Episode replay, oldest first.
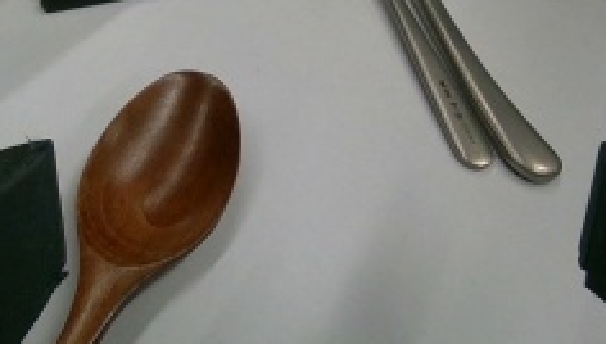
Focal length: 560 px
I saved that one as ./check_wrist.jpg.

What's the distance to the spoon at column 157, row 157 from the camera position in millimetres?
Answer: 152 mm
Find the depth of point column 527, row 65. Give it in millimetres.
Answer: 236 mm
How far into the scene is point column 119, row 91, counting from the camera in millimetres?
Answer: 189 mm
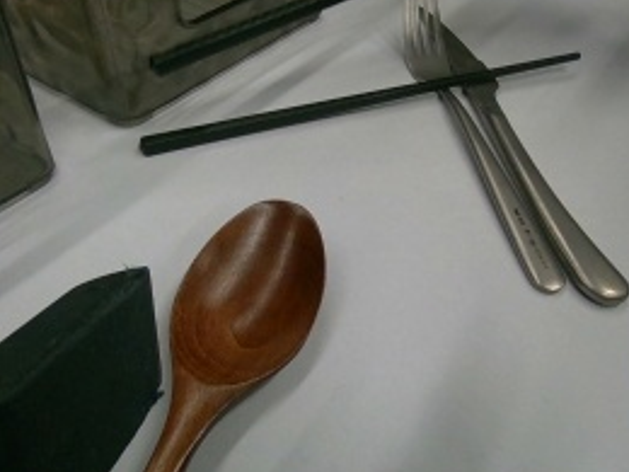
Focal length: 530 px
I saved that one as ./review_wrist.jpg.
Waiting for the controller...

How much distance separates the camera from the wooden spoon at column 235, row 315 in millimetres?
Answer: 147 mm
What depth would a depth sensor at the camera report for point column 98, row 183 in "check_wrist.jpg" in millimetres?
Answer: 147 mm
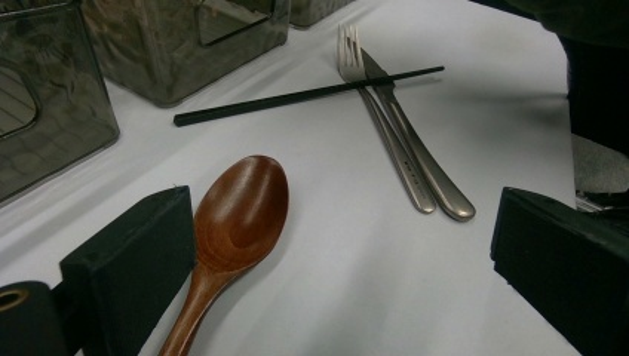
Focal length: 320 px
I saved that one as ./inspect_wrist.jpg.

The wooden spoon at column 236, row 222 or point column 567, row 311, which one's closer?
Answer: point column 567, row 311
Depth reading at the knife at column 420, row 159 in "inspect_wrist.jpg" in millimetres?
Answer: 215 mm
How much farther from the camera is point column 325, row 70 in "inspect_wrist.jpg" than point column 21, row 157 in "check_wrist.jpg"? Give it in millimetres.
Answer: 205 mm
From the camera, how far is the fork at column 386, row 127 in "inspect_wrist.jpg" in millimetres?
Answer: 234 mm
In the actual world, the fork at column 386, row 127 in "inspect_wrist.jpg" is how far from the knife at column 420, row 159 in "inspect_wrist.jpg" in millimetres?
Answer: 37 mm
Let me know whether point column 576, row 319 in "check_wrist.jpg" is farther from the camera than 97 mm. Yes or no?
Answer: yes
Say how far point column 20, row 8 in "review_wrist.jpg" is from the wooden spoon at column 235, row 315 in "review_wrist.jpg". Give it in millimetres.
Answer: 157 mm
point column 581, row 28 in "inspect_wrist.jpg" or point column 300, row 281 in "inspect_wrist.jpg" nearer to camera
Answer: point column 300, row 281 in "inspect_wrist.jpg"
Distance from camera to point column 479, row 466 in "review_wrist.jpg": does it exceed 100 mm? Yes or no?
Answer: yes
